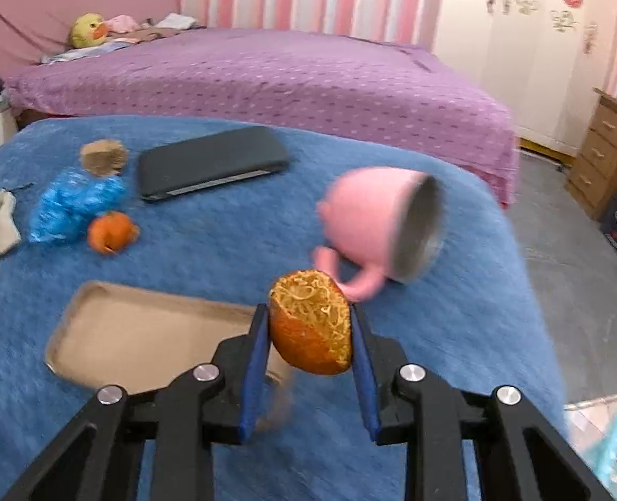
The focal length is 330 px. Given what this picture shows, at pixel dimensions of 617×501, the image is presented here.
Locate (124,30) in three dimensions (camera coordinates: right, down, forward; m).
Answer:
(-1.213, -1.414, 1.503)

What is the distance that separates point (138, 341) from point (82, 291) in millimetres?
62

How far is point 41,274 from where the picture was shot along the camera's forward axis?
0.645ft

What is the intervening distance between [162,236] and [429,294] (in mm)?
210

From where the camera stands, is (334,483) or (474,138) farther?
(474,138)

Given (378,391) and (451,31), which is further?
(451,31)

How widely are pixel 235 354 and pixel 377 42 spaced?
98.12 inches

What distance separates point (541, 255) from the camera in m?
1.10

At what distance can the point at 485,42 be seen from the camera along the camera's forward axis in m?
1.63

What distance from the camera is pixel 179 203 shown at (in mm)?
279

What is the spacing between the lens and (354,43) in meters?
1.59

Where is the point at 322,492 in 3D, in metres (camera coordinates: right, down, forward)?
(0.007, 0.116, 0.124)

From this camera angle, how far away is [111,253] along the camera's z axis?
0.22 m

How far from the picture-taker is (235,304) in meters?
0.21

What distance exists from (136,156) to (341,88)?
26.06 inches

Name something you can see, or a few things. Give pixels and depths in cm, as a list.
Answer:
- flat cardboard tray [138, 345]: 17.0 cm
- purple cover [280, 82]: 82.4 cm
- crumpled blue plastic bag [75, 203]: 21.2 cm
- dark flat case [212, 169]: 29.8 cm
- pink mug [381, 224]: 19.6 cm
- small brown cardboard scrap [104, 157]: 26.8 cm

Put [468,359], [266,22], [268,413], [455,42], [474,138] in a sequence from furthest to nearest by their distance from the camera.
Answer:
1. [266,22]
2. [455,42]
3. [474,138]
4. [468,359]
5. [268,413]

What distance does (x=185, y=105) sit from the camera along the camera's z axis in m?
0.88
